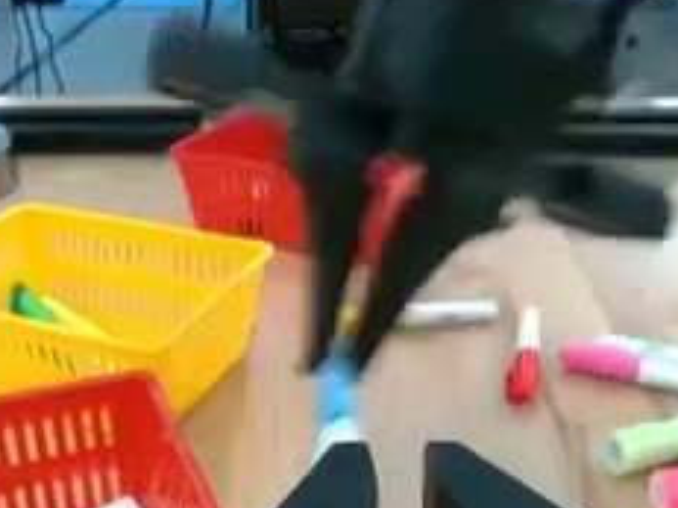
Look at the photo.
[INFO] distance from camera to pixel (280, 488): 0.383 meters
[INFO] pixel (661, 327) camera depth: 0.510 meters
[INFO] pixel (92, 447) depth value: 0.352 meters
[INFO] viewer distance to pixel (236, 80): 0.293 meters
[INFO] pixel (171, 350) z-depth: 0.386 meters
